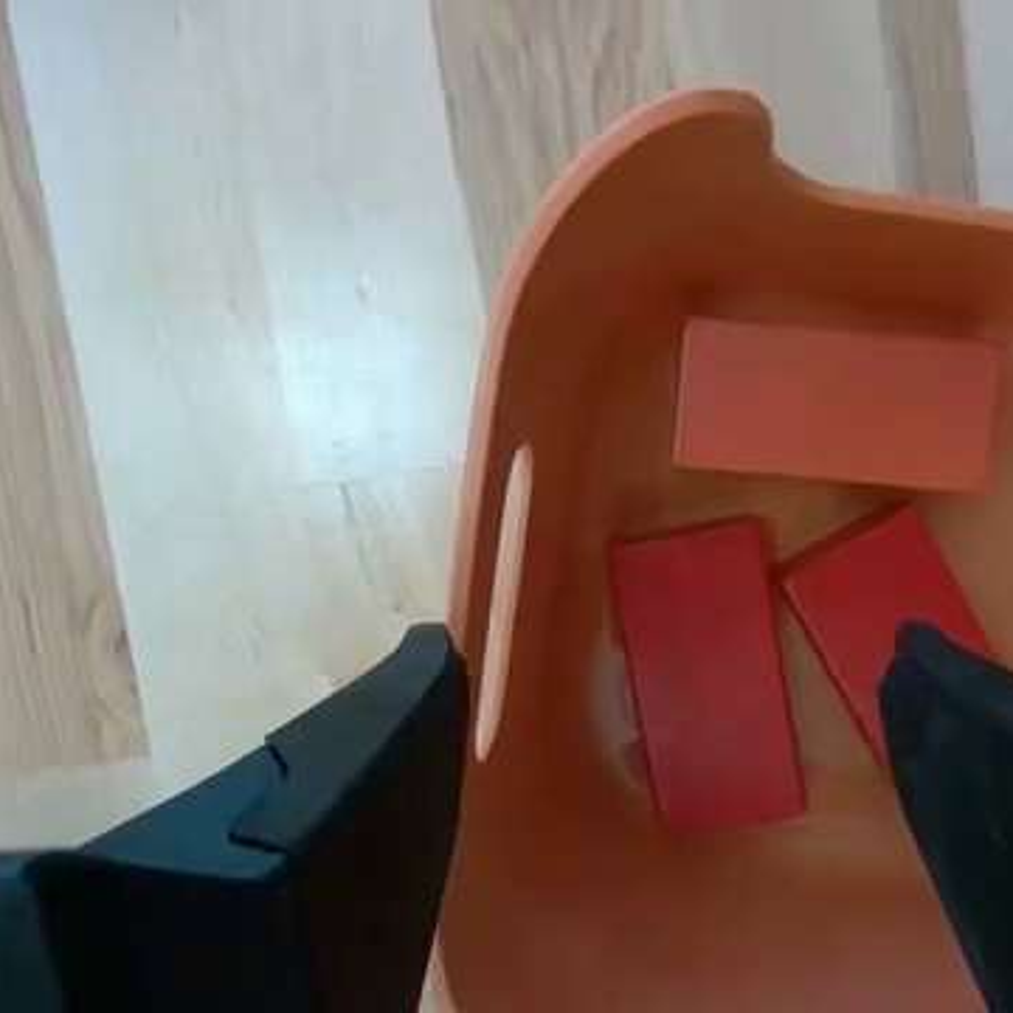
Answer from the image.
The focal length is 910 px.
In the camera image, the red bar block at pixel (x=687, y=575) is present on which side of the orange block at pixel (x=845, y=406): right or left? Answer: Left.
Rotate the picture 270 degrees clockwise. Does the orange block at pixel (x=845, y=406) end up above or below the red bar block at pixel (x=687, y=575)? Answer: Above.
